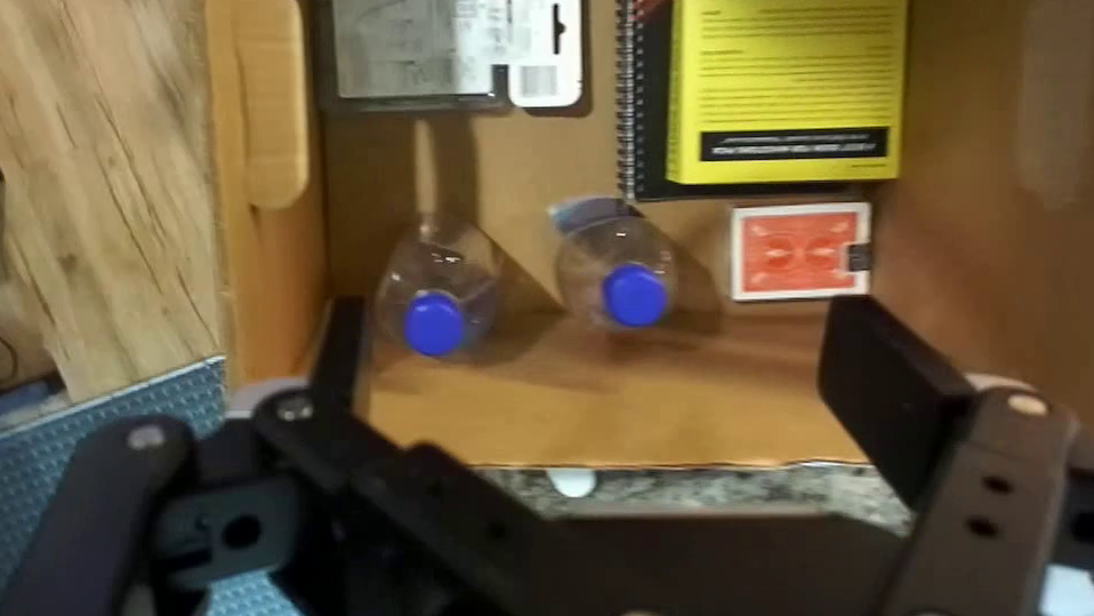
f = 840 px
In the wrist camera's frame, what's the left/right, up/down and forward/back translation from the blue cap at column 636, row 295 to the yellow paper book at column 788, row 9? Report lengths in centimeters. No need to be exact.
Right 12 cm, up 17 cm and forward 11 cm.
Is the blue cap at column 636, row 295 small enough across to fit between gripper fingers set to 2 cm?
No.
